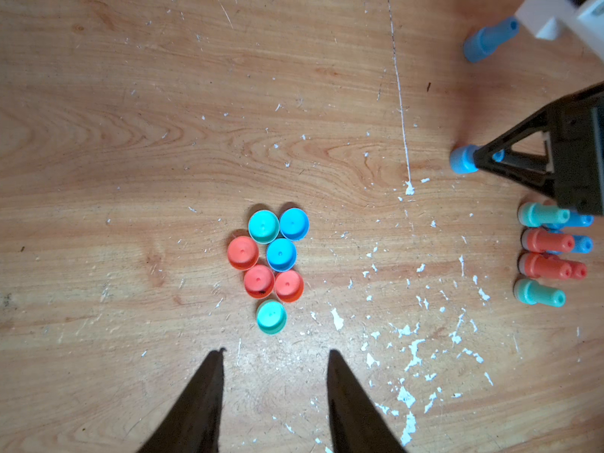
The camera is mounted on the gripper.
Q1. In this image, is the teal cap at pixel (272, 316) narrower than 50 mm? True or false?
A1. True

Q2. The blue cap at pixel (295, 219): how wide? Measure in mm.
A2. About 26 mm

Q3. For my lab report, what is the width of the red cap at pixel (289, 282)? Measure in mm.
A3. About 26 mm

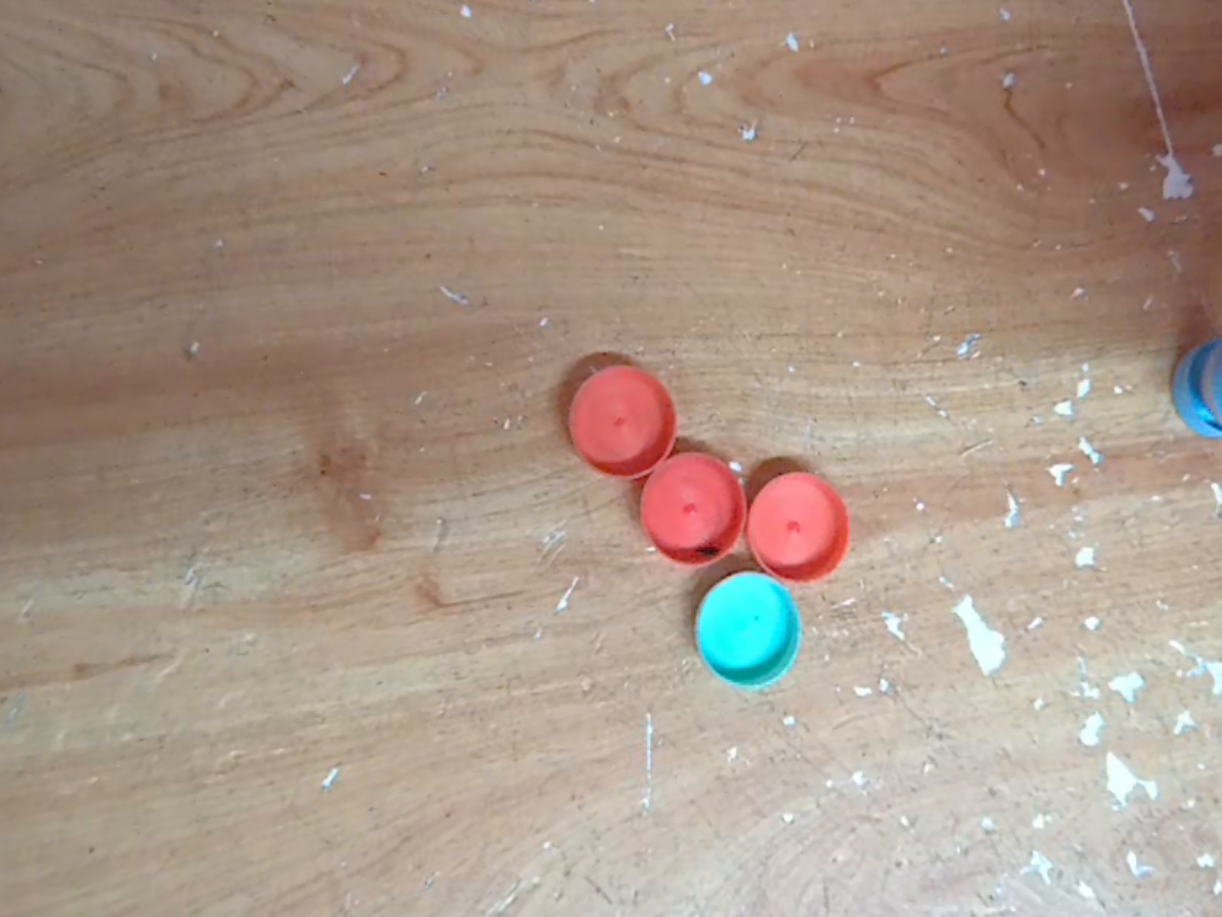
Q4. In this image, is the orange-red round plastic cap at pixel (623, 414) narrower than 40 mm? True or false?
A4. True

